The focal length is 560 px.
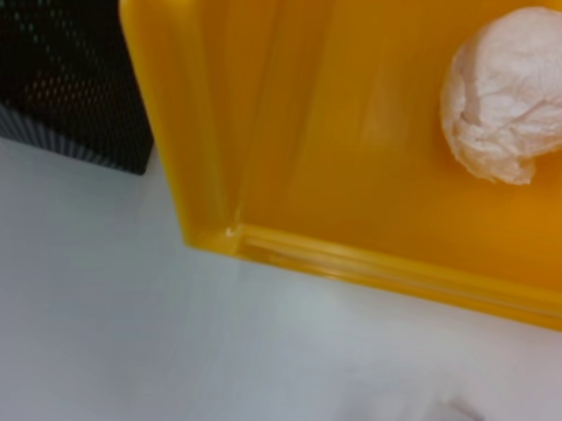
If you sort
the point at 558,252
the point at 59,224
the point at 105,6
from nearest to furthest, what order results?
1. the point at 105,6
2. the point at 558,252
3. the point at 59,224

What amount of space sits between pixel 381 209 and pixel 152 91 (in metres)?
0.111

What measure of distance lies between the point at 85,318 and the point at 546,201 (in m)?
0.167

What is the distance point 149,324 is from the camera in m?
0.204

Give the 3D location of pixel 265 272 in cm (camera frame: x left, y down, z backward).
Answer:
(0.5, 2.2, -20.1)

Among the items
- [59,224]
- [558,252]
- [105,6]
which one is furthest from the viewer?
[59,224]

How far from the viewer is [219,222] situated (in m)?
0.140

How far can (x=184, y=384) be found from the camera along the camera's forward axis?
199mm

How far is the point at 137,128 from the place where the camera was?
196 mm

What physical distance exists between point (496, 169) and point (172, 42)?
0.369ft

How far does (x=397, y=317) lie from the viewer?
0.632 ft

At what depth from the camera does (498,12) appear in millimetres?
200

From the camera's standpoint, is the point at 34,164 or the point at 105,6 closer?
the point at 105,6

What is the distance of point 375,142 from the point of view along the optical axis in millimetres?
198

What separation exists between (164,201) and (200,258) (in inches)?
1.01

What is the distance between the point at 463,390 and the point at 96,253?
13.9cm

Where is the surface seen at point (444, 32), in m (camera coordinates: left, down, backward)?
(-0.058, -0.064, -0.201)

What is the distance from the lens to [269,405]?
194 mm

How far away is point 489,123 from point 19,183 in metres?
0.171

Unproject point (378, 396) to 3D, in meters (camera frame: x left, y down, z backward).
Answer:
(-0.033, 0.063, -0.190)

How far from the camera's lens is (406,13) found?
204 millimetres

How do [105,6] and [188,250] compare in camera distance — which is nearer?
[105,6]
